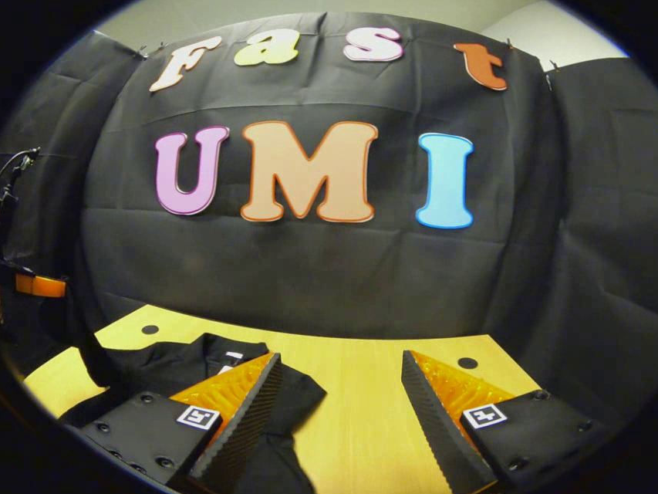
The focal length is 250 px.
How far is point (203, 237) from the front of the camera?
0.70 metres

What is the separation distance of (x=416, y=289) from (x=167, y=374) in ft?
2.24

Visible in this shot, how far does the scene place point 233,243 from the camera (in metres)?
0.70

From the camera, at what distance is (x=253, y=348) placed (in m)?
0.56

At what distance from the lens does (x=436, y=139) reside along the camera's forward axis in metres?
0.61

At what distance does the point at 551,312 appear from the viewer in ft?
2.08

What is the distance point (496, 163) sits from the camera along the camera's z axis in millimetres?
602

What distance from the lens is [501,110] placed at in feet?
1.87

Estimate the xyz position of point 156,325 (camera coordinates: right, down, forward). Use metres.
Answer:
(-0.522, 0.252, 0.598)

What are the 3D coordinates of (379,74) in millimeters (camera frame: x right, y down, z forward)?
(145, -599, 596)

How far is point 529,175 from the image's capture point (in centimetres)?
59.3

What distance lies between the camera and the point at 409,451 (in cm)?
24.6

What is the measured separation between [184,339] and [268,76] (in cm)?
89.7

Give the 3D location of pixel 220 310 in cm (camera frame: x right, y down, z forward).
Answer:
(-35.0, 22.4, 74.0)

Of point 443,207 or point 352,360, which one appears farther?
point 443,207

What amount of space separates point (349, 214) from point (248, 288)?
1.234ft

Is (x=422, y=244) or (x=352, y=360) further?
(x=422, y=244)

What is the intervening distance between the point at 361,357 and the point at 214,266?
1.669ft

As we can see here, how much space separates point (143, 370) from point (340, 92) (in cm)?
93.6

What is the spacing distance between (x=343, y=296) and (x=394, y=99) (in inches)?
26.11
